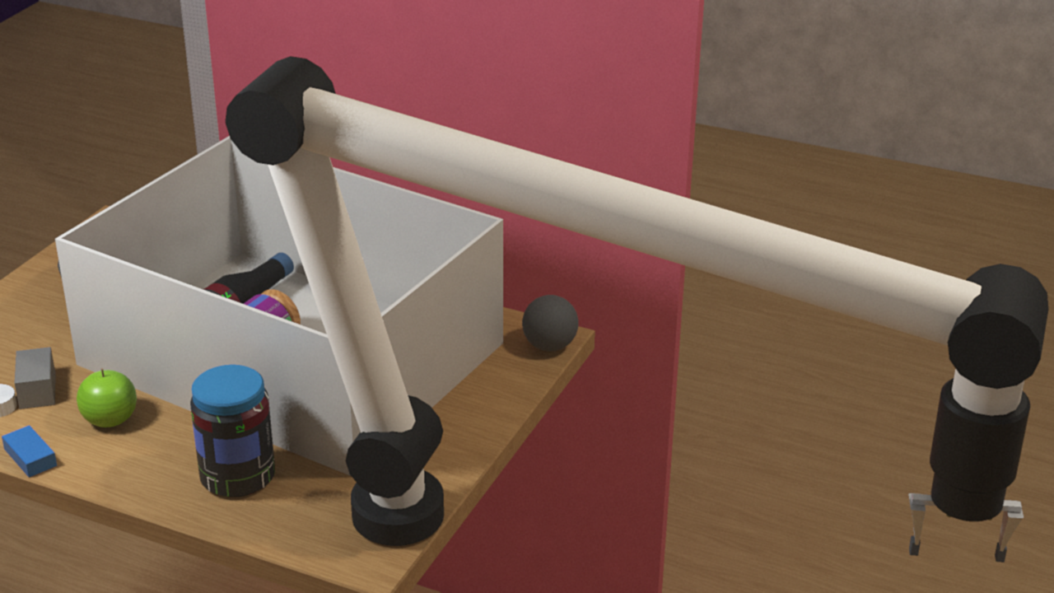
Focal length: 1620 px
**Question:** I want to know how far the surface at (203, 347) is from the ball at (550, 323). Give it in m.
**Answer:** 0.40 metres

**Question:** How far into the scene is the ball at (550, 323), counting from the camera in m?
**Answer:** 1.88 metres

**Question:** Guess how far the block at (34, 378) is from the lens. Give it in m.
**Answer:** 1.80 metres

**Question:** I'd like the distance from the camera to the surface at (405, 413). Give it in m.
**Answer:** 1.58 metres

